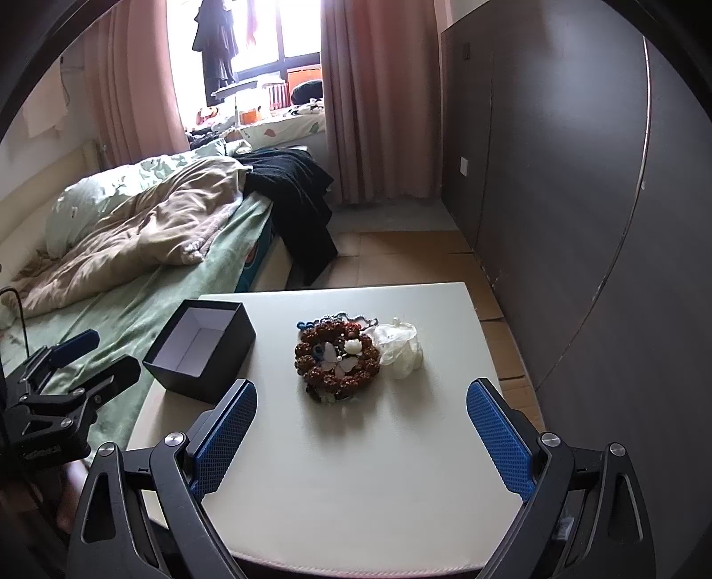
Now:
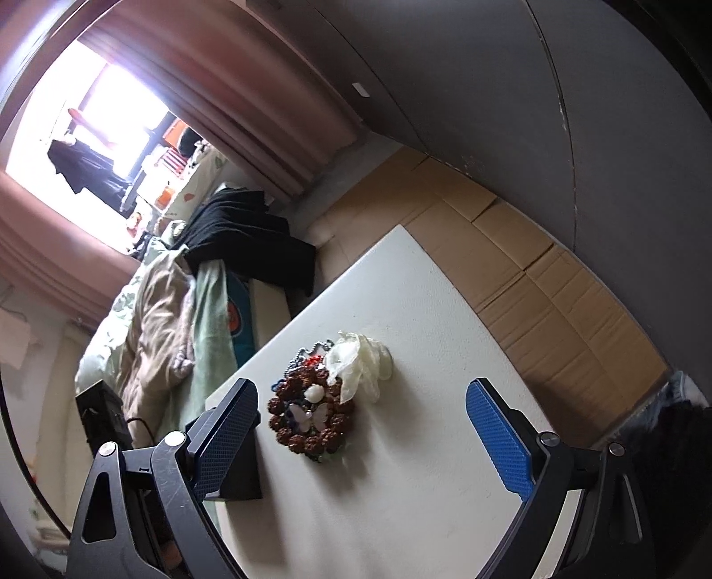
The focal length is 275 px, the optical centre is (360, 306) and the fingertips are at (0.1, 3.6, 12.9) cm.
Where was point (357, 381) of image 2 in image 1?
[396, 356]
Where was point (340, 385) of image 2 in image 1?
[377, 352]
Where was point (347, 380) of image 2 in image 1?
[393, 350]
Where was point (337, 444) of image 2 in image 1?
[347, 394]
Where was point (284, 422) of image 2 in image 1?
[311, 352]
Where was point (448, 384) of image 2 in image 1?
[455, 393]
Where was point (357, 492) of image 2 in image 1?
[345, 440]
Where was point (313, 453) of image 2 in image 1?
[322, 390]
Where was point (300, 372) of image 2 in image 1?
[347, 325]
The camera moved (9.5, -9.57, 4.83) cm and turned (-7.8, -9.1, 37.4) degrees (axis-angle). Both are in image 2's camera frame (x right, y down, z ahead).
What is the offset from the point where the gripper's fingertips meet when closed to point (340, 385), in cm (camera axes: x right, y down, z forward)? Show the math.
In image 1: (377, 352)
Lens distortion: small
Without the rotation = (377, 352) rotated by (7.8, 9.1, -37.4) degrees = (432, 283)
Parallax in y = 283 − 385 = -102 px
Pixels from centre = 283 − 306 = -23 px
Depth = (focal length × move down − pixels from centre × move ahead) / parallax = (275 × (-9.57) − (-23) × 4.83) / (-102) = (-2631.75 − (-111.09)) / (-102) = -2520.66 / (-102) = 24.7 cm
Right of the camera ≈ -1.9 cm
Down from the camera ≈ 7.3 cm
Offset = (right, down, depth) − fingertips = (-1.9, 7.3, 24.7) − (0.1, 3.6, 12.9) = (-2.0, 3.7, 11.8) cm
If I closed now, would that point be between the fingertips? no
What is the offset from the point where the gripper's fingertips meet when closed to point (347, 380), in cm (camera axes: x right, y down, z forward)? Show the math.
In image 1: (393, 350)
Lens distortion: small
Without the rotation = (393, 350) rotated by (7.8, 9.1, -37.4) degrees = (444, 272)
Parallax in y = 272 − 380 = -108 px
Pixels from centre = 272 − 306 = -34 px
Depth = (focal length × move down − pixels from centre × move ahead) / parallax = (275 × (-9.57) − (-34) × 4.83) / (-108) = (-2631.75 − (-164.22)) / (-108) = -2467.53 / (-108) = 22.8 cm
Right of the camera = (x − centre x) × depth / focal length = (347 − 360) × 22.8 / 275 = -1.1 cm
Down from the camera = (y − centre y) × depth / focal length = (380 − 306) × 22.8 / 275 = 6.1 cm
Offset = (right, down, depth) − fingertips = (-1.1, 6.1, 22.8) − (0.1, 3.6, 12.9) = (-1.2, 2.5, 9.9) cm
If I closed now, would that point be between the fingertips? no
